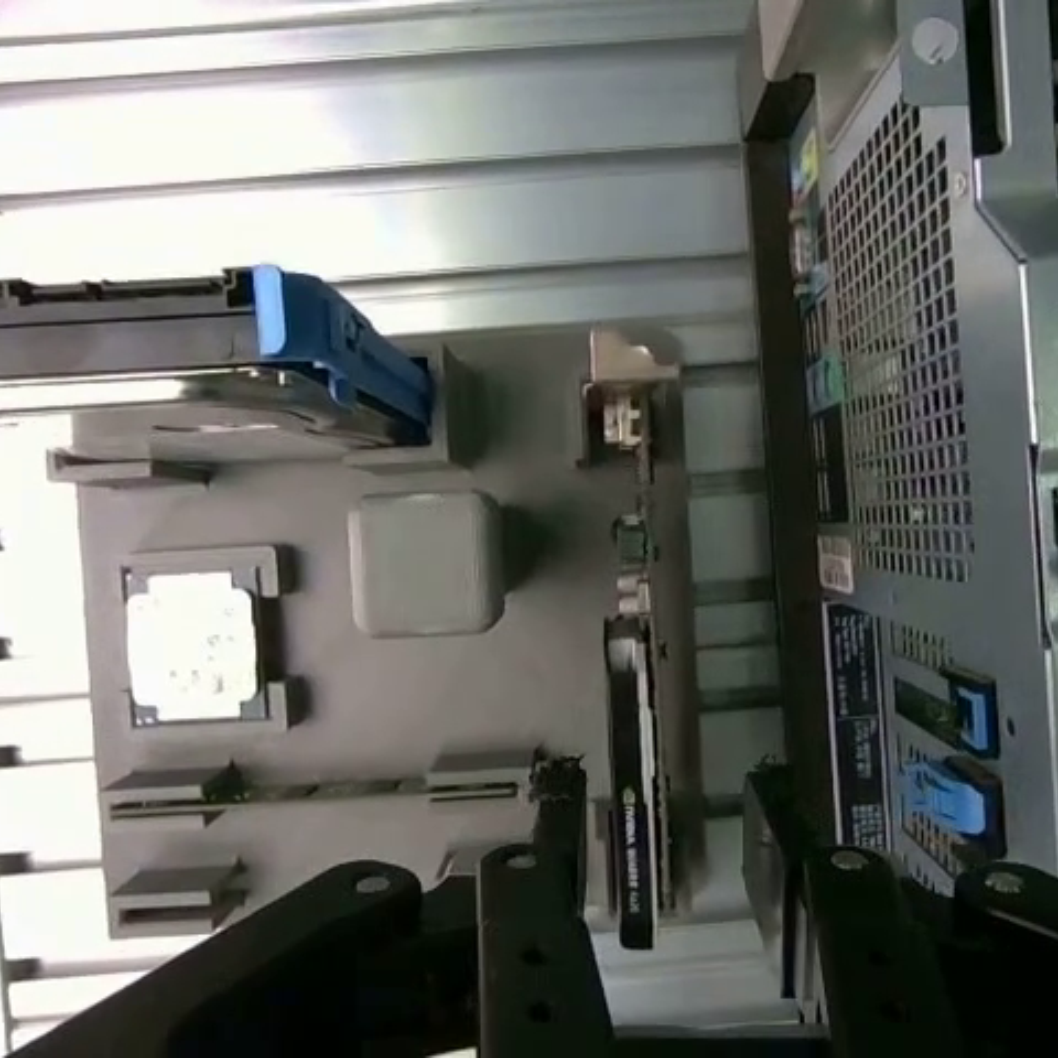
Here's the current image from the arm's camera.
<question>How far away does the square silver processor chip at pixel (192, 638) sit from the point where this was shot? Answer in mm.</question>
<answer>Roughly 297 mm</answer>
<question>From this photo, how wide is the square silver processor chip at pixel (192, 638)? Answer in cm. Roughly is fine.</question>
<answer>Roughly 4 cm</answer>
